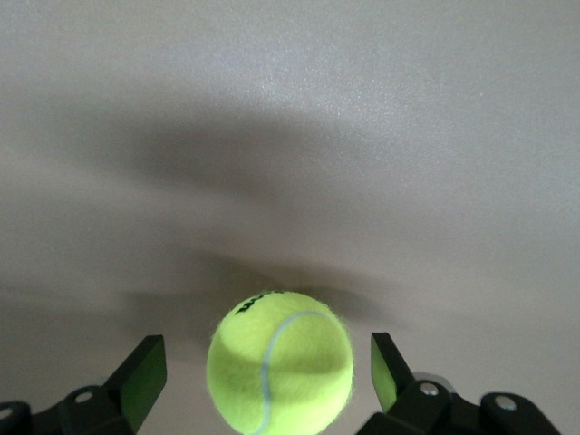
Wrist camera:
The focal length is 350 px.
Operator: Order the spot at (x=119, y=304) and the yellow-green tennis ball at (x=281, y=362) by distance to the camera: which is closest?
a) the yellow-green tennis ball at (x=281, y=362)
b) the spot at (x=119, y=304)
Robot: a)
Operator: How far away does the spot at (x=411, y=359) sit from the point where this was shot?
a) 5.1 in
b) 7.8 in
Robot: b)
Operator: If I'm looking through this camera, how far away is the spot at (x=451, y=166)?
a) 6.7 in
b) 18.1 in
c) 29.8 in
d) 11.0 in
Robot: a)
